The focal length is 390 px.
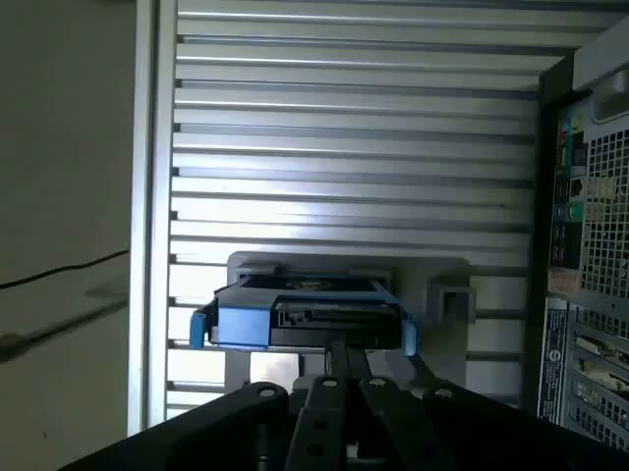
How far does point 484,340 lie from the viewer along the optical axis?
348 mm

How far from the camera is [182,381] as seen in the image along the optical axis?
355 mm

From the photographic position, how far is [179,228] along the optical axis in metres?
0.352

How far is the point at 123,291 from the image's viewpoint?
110.9cm

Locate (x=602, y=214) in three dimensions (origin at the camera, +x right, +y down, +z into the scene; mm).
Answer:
(197, -18, 262)

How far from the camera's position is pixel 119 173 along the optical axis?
3.588 ft

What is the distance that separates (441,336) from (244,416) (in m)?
0.288

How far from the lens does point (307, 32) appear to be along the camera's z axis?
0.344 metres

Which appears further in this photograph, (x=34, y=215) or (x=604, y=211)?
(x=34, y=215)

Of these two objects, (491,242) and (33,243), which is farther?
(33,243)

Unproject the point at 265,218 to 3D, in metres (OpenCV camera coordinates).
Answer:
(-0.043, -0.020, 0.349)

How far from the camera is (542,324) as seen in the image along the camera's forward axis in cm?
32.8

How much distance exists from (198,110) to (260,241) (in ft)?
0.432

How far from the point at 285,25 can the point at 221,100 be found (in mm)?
88

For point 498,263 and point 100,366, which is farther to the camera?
point 100,366

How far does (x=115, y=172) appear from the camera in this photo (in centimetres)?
109.4

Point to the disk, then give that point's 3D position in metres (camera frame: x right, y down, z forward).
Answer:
(310,313), at (-0.002, 0.037, 0.199)

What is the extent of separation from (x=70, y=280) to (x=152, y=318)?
0.942 metres
